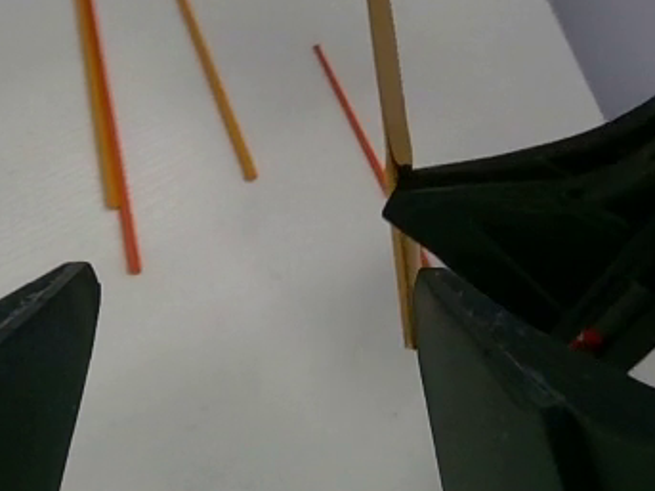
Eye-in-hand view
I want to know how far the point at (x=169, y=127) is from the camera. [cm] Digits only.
45.2
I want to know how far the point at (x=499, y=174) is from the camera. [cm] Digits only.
27.9
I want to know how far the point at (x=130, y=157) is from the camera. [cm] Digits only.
43.5
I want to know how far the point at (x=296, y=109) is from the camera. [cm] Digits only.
51.0
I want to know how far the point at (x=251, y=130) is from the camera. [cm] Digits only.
48.6
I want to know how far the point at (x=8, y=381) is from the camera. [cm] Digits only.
10.4
